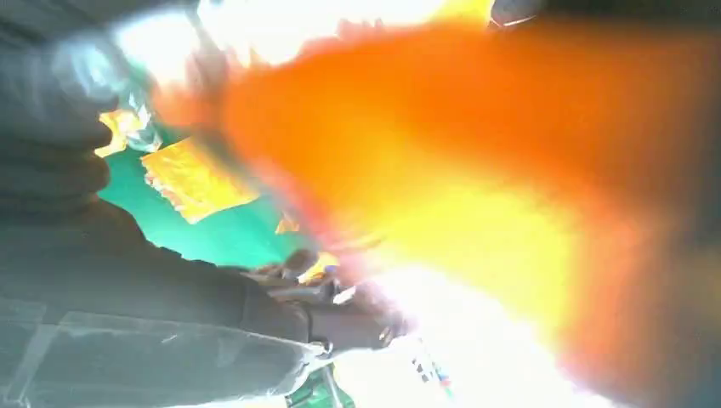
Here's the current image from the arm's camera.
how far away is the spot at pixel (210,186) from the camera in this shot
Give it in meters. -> Around 0.479 m.
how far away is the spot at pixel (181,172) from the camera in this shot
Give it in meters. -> Around 0.448 m.
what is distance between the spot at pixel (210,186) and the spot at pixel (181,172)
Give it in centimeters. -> Approximately 4.1 cm.
